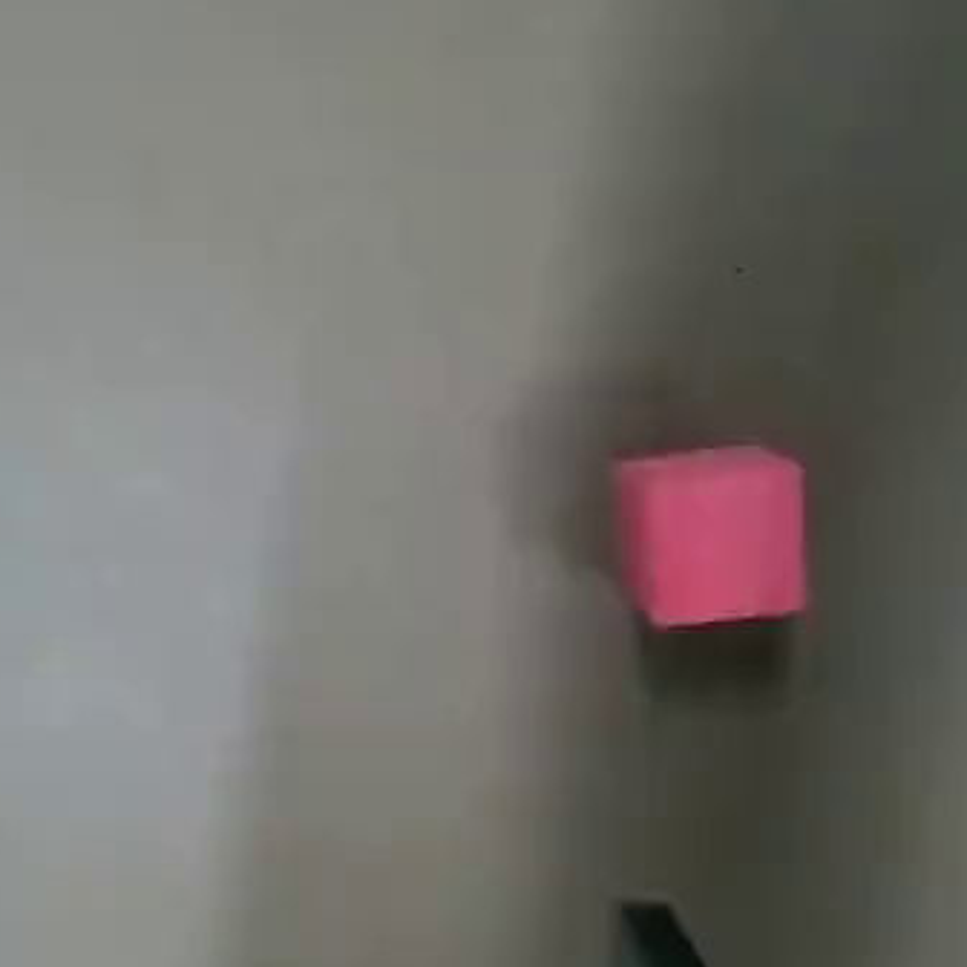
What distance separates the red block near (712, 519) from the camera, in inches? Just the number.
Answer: 17.1
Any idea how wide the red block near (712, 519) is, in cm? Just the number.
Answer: 7.1
